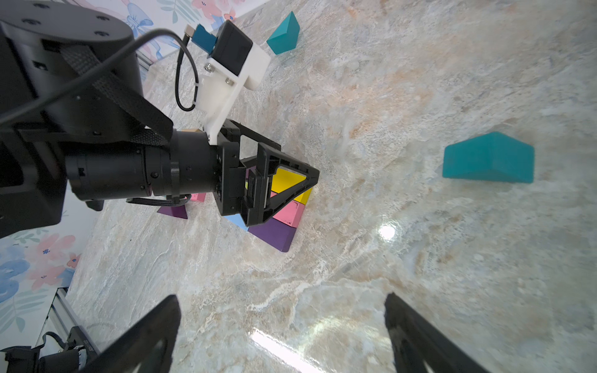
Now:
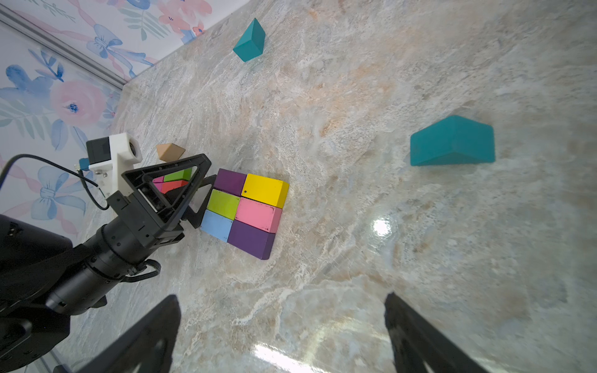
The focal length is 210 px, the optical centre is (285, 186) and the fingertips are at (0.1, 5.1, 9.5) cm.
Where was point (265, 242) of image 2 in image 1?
[286, 236]
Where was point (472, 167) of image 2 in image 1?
[508, 186]
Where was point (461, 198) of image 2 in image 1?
[493, 215]
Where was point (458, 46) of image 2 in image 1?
[505, 60]
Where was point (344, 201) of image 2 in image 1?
[370, 205]
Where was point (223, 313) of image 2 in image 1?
[239, 298]
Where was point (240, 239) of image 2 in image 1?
[261, 229]
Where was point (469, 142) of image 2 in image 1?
[508, 160]
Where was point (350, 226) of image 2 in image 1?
[373, 229]
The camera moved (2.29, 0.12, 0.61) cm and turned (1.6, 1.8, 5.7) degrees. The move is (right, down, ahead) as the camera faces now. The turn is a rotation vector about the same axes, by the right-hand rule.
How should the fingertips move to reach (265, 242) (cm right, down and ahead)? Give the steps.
In image 1: (286, 236)
Lens distortion: small
Corrected for the turn = (286, 236) rotated by (-1.6, -1.8, -5.7) degrees = (285, 242)
Disparity in x = 285 - 265 = 20 px
Pixels from centre = 285 - 285 = 0 px
Depth = (focal length * move right - pixels from centre * move ahead) / disparity = (210 * 2.29 - 0 * 0.61) / 20 = (480.9 - 0) / 20 = 480.9 / 20 = 24.0 cm
Right of the camera ≈ -2.3 cm
Down from the camera ≈ 6.1 cm
From the fingertips = (right, down, depth) - fingertips = (-2.3, 6.1, 24.0) - (0.1, 5.1, 9.5) = (-2.4, 1.0, 14.5) cm
Between the fingers? no
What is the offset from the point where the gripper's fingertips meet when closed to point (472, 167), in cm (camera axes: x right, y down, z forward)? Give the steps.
In image 1: (508, 186)
Lens distortion: small
Corrected for the turn = (508, 186) rotated by (-1.6, -1.8, -5.7) degrees = (493, 171)
Disparity in x = 493 - 472 = 21 px
Pixels from centre = 493 - 285 = 208 px
Depth = (focal length * move right - pixels from centre * move ahead) / disparity = (210 * 2.29 - 208 * 0.61) / 21 = (480.9 - 126.88) / 21 = 354.02 / 21 = 16.9 cm
Right of the camera ≈ 15.2 cm
Down from the camera ≈ -1.4 cm
From the fingertips = (right, down, depth) - fingertips = (15.2, -1.4, 16.9) - (0.1, 5.1, 9.5) = (15.1, -6.5, 7.4) cm
Between the fingers? no
